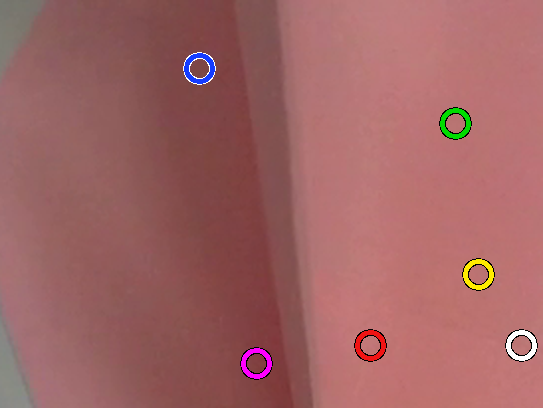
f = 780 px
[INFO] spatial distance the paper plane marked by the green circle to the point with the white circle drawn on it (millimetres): 35
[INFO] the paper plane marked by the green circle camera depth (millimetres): 119
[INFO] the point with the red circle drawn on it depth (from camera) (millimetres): 105
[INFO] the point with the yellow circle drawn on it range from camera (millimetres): 108
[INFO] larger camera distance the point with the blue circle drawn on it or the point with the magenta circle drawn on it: point with the blue circle drawn on it
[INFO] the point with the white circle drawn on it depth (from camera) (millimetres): 104
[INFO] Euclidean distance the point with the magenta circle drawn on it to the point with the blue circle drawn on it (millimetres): 49
